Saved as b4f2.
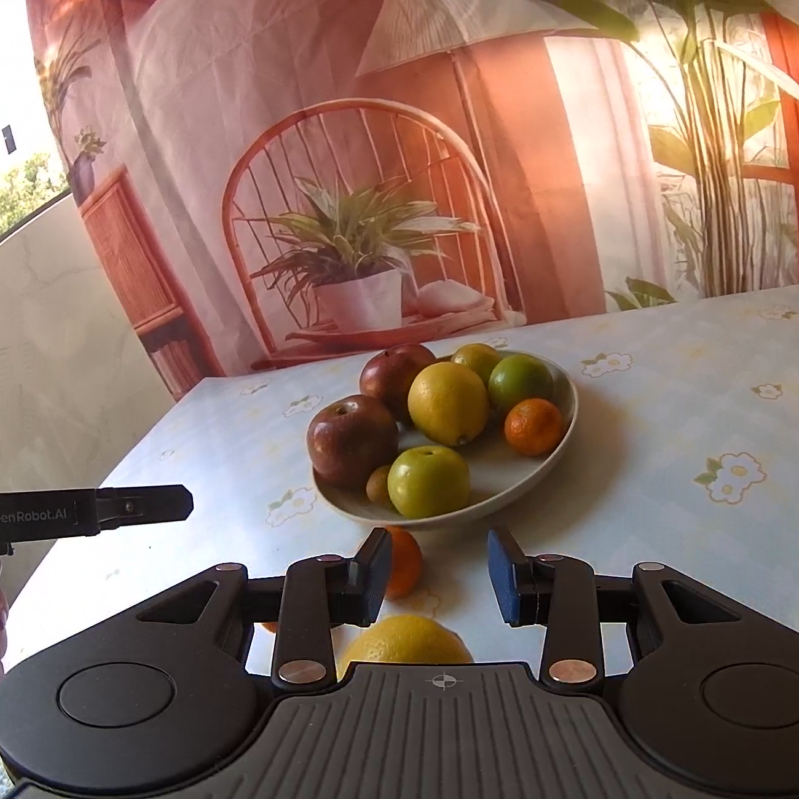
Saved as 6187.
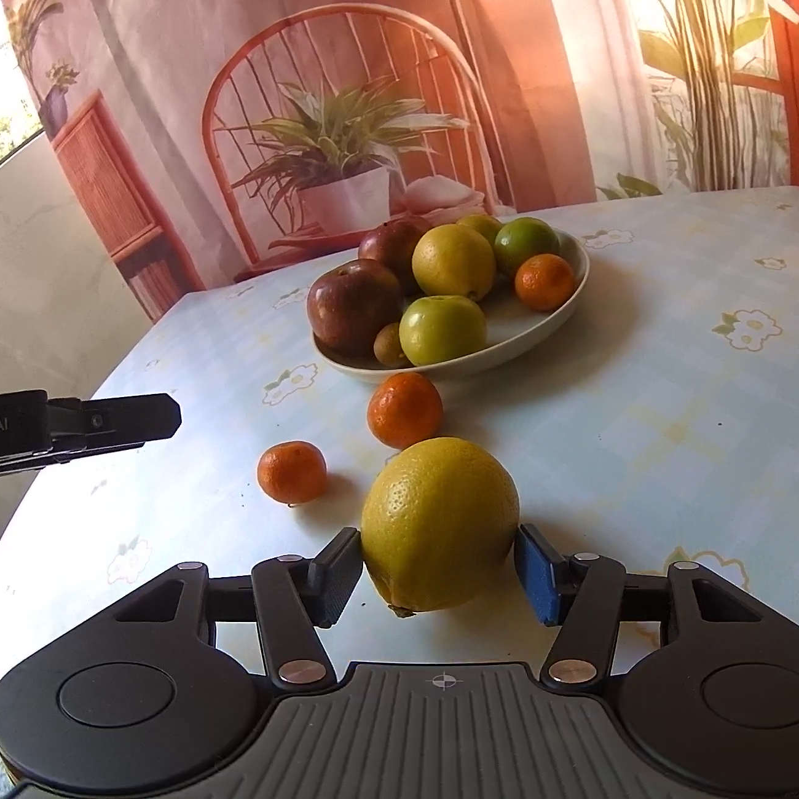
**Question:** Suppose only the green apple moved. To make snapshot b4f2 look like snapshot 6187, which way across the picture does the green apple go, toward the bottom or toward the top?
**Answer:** toward the top

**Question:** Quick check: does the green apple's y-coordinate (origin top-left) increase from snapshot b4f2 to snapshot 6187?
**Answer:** no

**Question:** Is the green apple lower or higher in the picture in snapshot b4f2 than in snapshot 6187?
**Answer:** lower

